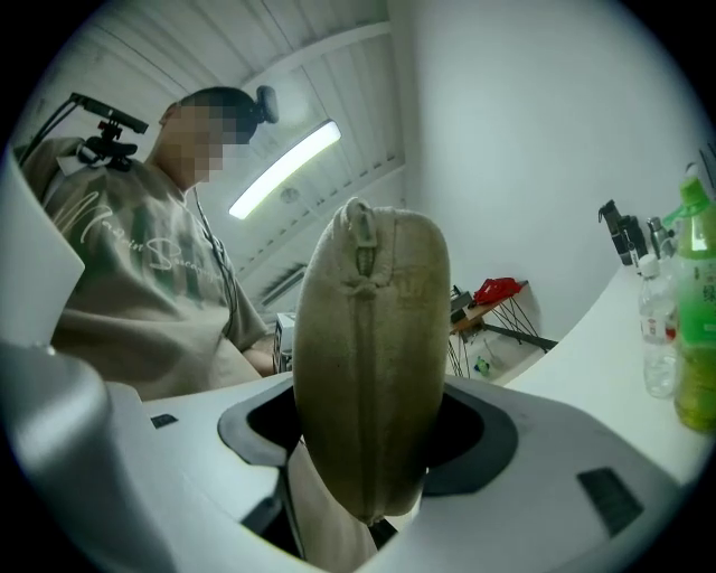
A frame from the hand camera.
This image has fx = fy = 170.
Query: does the case at (x=374, y=359) sit closer to the lens than the surface at (x=260, y=259) does
Reply YES or NO.
Result: YES
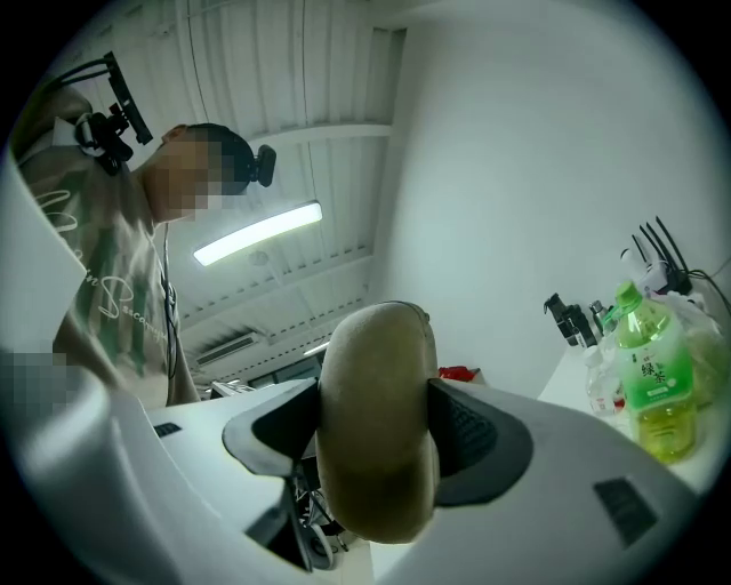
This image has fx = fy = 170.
Query: does the tan case at (x=377, y=390) sit closer to the lens than the surface at (x=484, y=277) does
Reply YES or NO.
Result: YES
